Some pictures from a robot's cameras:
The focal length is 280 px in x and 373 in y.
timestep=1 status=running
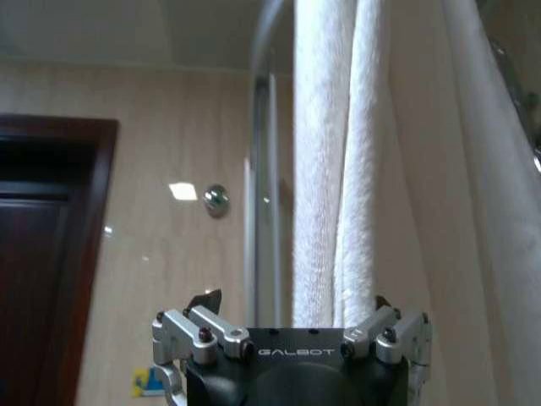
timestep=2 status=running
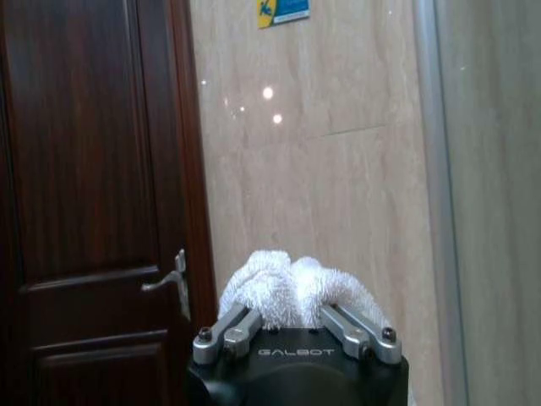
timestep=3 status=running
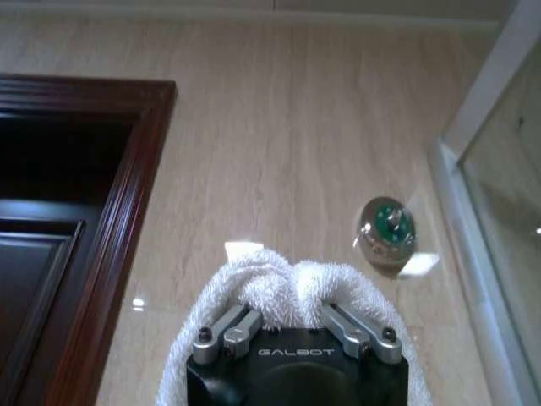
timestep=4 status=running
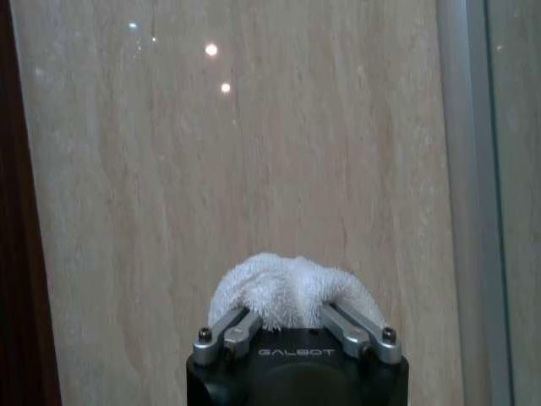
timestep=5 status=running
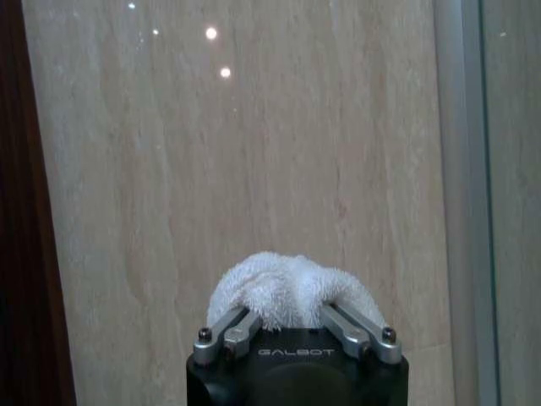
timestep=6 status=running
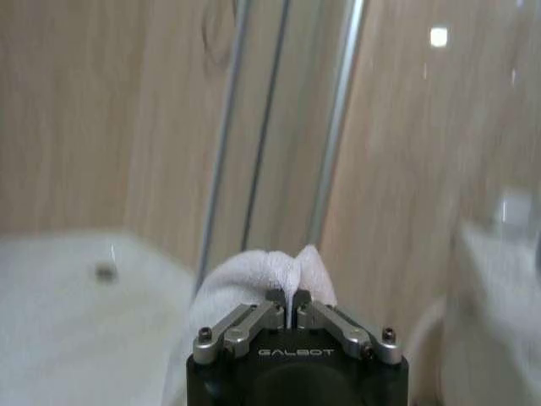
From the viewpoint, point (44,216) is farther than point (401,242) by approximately 16.9 centimeters.
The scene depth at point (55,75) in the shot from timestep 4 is 29.8 centimeters.
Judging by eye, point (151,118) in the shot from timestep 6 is 101.8 centimeters from the camera.
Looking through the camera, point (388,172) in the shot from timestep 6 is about 74.6 centimeters away.
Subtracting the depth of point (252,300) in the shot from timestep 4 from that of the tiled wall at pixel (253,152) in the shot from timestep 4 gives 16.6 centimeters.
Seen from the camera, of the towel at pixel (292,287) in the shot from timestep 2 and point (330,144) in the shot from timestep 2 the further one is point (330,144) in the shot from timestep 2.
